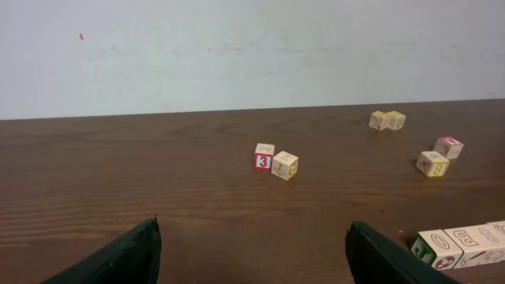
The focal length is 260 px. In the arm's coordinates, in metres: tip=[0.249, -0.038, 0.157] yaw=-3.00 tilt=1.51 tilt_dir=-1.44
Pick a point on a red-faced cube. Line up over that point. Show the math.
Red-faced cube: at (263, 154)
Spot straight below the gripper: below the picture
Error right in the picture: about 0.023 m
Error up in the picture: about 0.275 m
Picture right, in the arm's axes = (cos(yaw), sin(yaw)) = (cos(-3.00), sin(-3.00)) = (-0.990, -0.141)
Picture up, in the arm's axes = (-sin(yaw), cos(yaw)) = (0.141, -0.990)
Move = error right * picture right + error up * picture up = 0.023 * (-0.990, -0.141) + 0.275 * (0.141, -0.990) = (0.016, -0.275) m
New position = tip + move = (0.249, -0.038) + (0.016, -0.275) = (0.265, -0.313) m
Distance to move = sqrt(0.016^2 + (-0.275)^2) = 0.275 m
Lined up to begin with (within 0.02 m)? 0.275 >= 0.02, so no
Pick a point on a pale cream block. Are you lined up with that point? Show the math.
Pale cream block: at (435, 248)
Spot straight below the gripper: below the picture
Error right in the picture: about 0.194 m
Error up in the picture: about 0.105 m
Picture right, in the arm's axes = (cos(yaw), sin(yaw)) = (cos(-3.00), sin(-3.00)) = (-0.990, -0.141)
Picture up, in the arm's axes = (-sin(yaw), cos(yaw)) = (0.141, -0.990)
Move = error right * picture right + error up * picture up = 0.194 * (-0.990, -0.141) + 0.105 * (0.141, -0.990) = (-0.177, -0.131) m
New position = tip + move = (0.249, -0.038) + (-0.177, -0.131) = (0.072, -0.169) m
Distance to move = sqrt((-0.177)^2 + (-0.131)^2) = 0.220 m
Lined up (within 0.02 m)? 0.220 >= 0.02, so no
